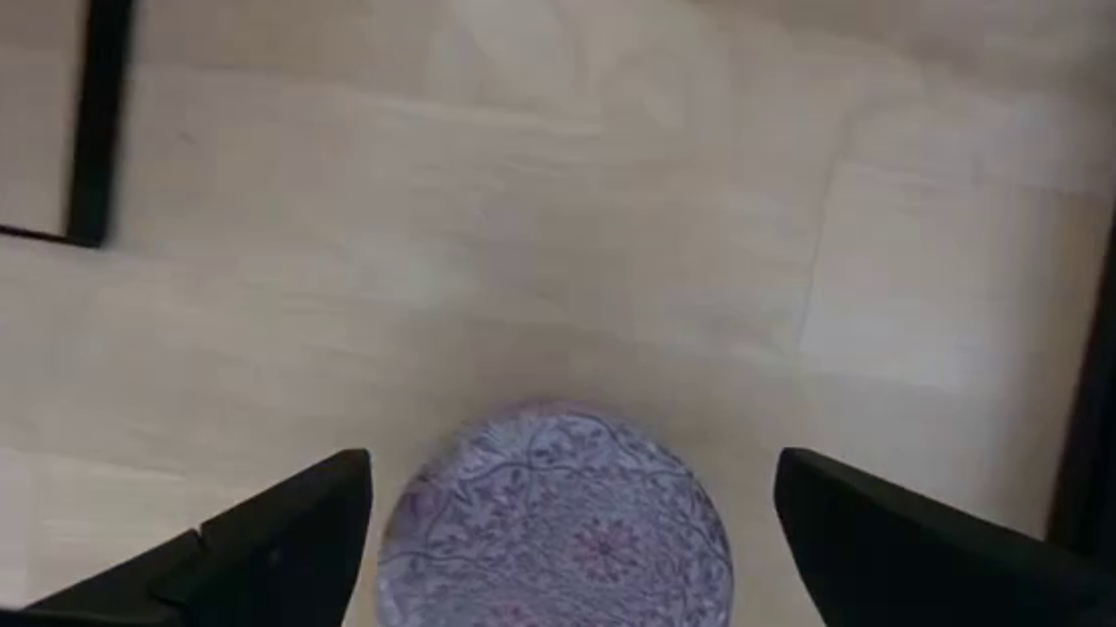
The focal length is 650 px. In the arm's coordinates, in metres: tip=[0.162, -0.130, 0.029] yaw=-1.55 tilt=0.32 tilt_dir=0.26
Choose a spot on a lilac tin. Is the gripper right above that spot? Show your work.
Lilac tin: pixel (554, 544)
Spot straight below the gripper: (569, 464)
Error right in the picture ≈ -0.002 m
Error up in the picture ≈ -0.015 m
Picture right, in the arm's axes = (cos(yaw), sin(yaw)) = (cos(-1.55), sin(-1.55)) = (0.021, -1.000)
Picture up, in the arm's axes = (-sin(yaw), cos(yaw)) = (1.000, 0.021)
Move = error right × picture right + error up × picture up = -0.002 × (0.021, -1.000) + (-0.015) × (1.000, 0.021) = (-0.015, 0.002) m
Target = tip + move = (0.162, -0.130) + (-0.015, 0.002) = (0.147, -0.128) m
Length of the move = √((-0.015)² + 0.002²) = 0.015 m
Lined up (within 0.02 m)? 0.015 < 0.02, so yes
